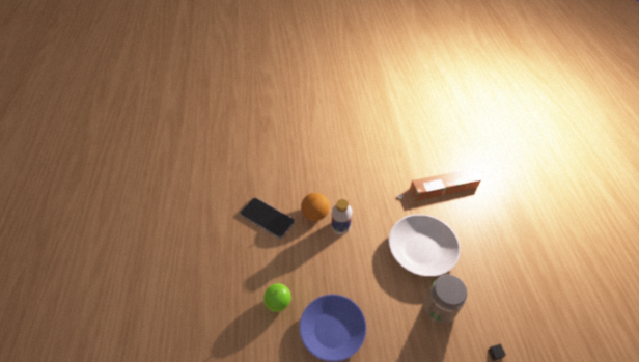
Question: How far does the bottle at (341, 217) lie from the point of view of this shot?
Answer: 105.3 centimetres

Question: Need depth of point (449, 257) from the camera.
Answer: 105.3 centimetres

Question: How far is point (415, 260) from the phone at (268, 218)?
Answer: 40.3 centimetres

Question: the depth at the jar at (445, 299)?
Answer: 88.6 centimetres

Question: Estimate how far from the lens point (444, 311) is.
Answer: 90.5 centimetres

